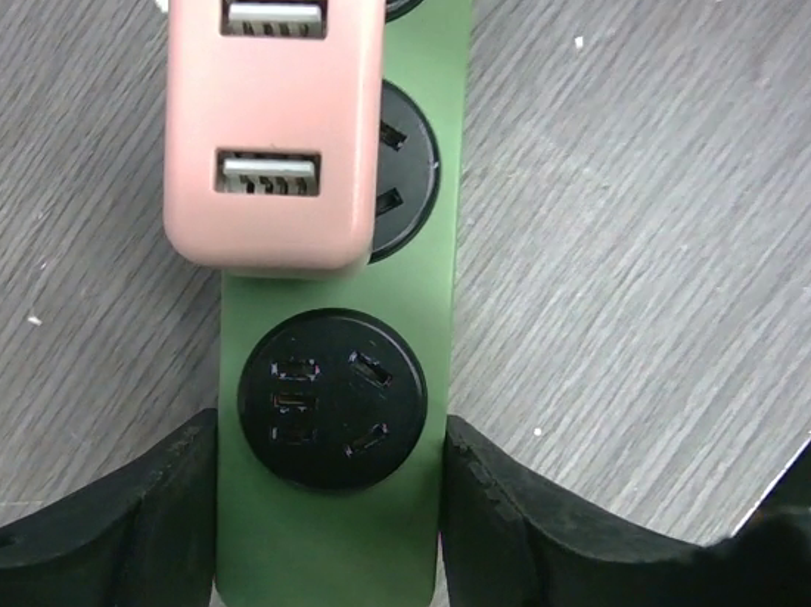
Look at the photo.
Q1. Which side of the image should the pink adapter move toward to become horizontally centred?
A. left
B. right
A1. B.

Q2. Toward the round socket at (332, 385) in the image: is the green power strip moved up or down?
A. up
B. down
A2. A.

Q3. to bring the pink adapter to the green power strip, closer to camera or farther from camera?
A. farther
B. closer
A3. A.

